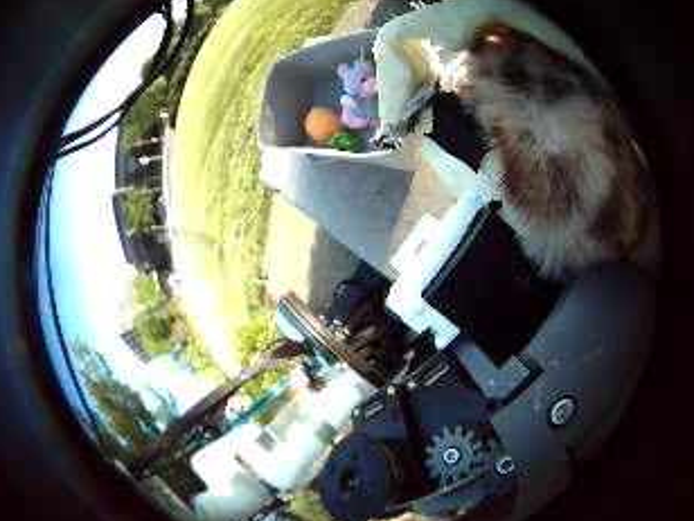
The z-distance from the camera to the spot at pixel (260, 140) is thirty-two centimetres.
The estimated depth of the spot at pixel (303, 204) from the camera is fifty-three centimetres.
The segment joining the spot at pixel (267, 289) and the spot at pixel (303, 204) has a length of one hundred eighty-nine centimetres.
